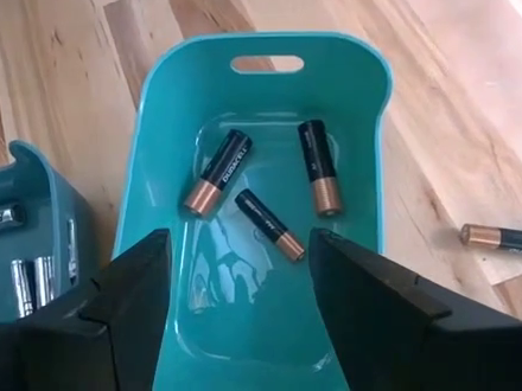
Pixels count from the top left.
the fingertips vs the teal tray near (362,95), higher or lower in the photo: lower
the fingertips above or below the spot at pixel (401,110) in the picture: below
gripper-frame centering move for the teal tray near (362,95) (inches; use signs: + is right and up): [2.3, 1.2]
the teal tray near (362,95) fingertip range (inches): 4.0
